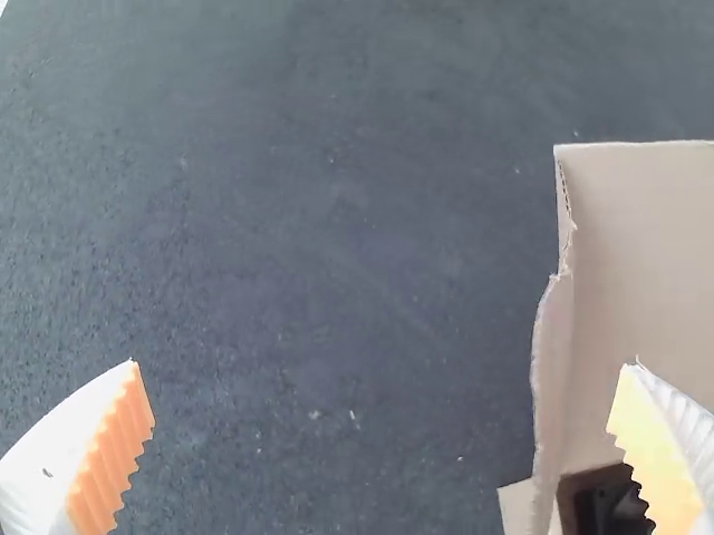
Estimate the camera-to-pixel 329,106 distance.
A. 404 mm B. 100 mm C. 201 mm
A. 404 mm
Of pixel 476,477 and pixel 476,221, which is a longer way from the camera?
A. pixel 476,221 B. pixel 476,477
A. pixel 476,221
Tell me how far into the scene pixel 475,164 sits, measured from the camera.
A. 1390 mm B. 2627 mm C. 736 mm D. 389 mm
D. 389 mm
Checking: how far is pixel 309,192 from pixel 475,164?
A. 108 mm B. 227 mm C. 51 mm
A. 108 mm
